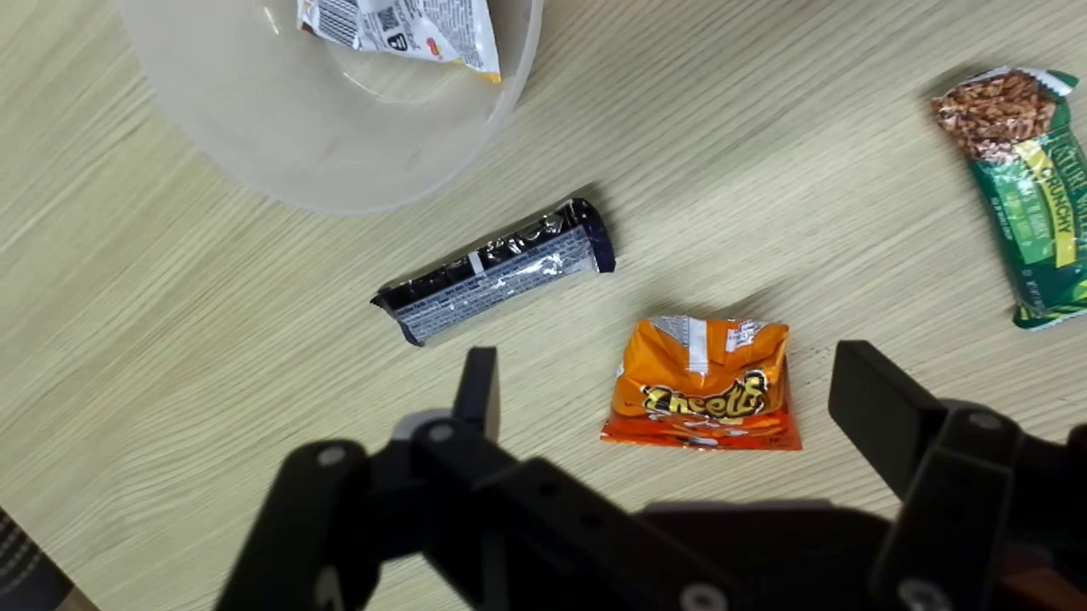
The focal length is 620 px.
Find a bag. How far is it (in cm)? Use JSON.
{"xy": [704, 387], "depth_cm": 33.7}
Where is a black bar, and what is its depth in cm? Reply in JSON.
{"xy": [500, 270], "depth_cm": 36.3}
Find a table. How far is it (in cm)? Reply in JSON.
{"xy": [187, 382], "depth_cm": 47.6}
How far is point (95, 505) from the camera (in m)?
0.551
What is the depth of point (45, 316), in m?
0.485
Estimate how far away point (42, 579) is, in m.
0.743
